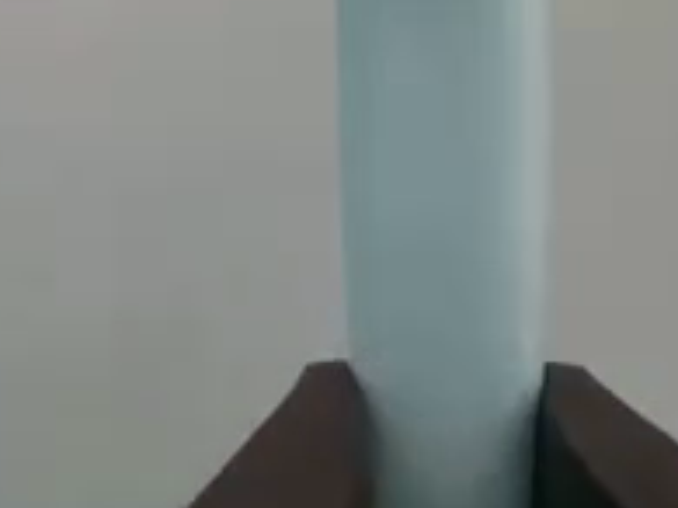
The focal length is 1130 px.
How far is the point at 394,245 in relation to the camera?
97mm

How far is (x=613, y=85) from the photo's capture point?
0.271 metres

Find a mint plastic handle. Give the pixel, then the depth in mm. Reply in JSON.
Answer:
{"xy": [436, 71], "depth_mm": 92}

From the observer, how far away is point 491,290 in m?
0.097

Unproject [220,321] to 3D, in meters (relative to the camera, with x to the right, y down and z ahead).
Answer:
(-0.025, 0.014, 0.244)

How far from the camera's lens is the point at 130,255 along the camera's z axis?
245 mm

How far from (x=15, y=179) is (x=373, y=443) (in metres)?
0.167

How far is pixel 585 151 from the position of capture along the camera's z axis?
26.6 cm

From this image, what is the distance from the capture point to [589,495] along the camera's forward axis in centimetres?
8.0

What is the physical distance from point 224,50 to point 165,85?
0.016 meters

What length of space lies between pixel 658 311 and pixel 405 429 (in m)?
0.170

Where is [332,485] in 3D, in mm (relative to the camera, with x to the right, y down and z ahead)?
(0, 16, 79)

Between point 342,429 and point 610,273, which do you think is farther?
point 610,273

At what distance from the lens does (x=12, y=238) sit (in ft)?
0.797

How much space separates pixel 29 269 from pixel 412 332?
161 mm

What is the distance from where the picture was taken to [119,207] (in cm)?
24.8
